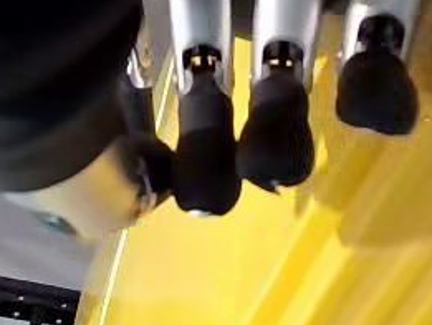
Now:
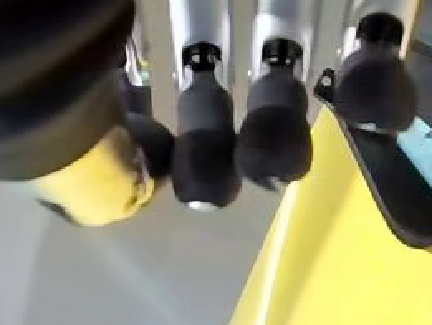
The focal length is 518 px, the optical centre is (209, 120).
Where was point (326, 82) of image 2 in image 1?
on the gripper
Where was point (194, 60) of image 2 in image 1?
on the gripper
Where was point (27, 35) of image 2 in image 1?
on the gripper
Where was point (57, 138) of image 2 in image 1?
on the gripper
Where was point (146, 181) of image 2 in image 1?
on the gripper
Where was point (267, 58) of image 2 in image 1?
on the gripper
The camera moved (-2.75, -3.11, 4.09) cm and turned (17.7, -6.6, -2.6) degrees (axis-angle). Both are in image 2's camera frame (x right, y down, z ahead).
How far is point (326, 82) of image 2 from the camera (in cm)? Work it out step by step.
Same point in image 1: it moves with the camera, so can't triangulate
Depth by eye: about 14.6 cm
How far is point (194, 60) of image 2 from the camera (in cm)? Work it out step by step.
Same point in image 1: it moves with the camera, so can't triangulate
Depth by eye: about 13.1 cm
